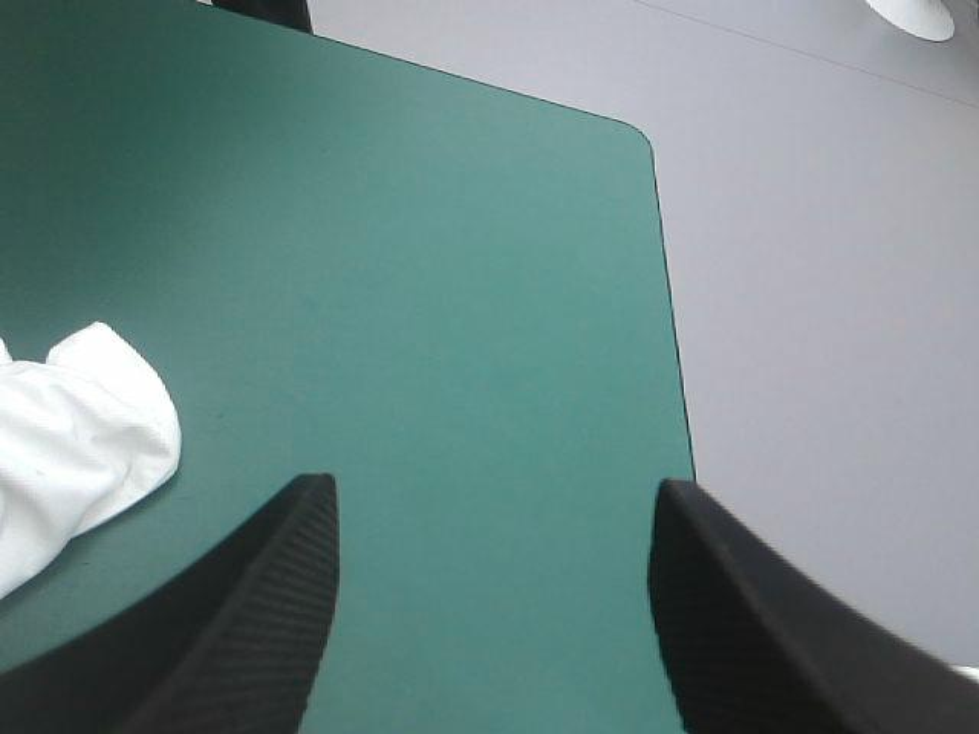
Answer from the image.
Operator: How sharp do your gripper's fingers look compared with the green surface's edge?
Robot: The fingers look blurry, while the edge of the green surface is fairly sharp.
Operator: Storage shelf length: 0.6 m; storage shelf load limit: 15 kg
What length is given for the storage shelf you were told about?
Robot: 0.6 m
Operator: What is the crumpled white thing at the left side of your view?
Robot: A piece of white fabric
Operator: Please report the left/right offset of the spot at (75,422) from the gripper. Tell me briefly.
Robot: Around 233 millimetres to the left.
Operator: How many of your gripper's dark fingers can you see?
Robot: Two
